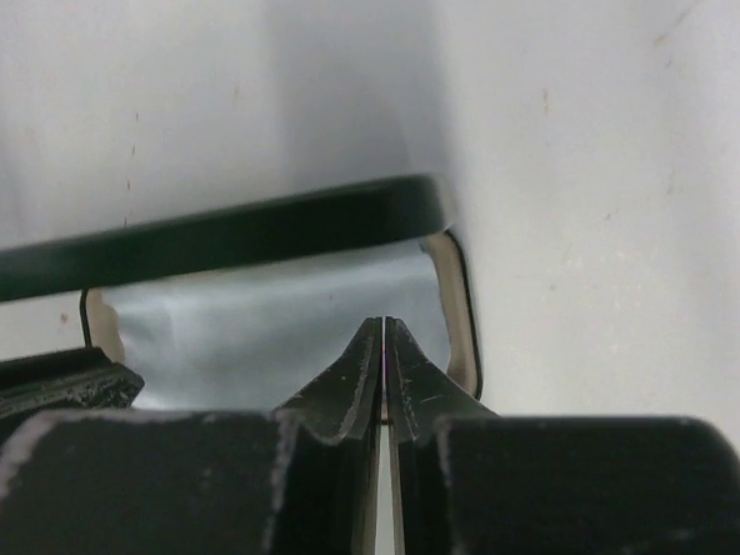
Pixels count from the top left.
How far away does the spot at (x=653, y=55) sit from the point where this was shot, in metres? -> 0.155 m
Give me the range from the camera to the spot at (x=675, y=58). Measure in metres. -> 0.154 m
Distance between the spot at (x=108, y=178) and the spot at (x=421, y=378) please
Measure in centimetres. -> 18.5 cm
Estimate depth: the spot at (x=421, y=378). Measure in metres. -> 0.096 m
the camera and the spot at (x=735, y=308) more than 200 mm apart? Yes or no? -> No
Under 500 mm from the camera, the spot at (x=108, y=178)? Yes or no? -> Yes
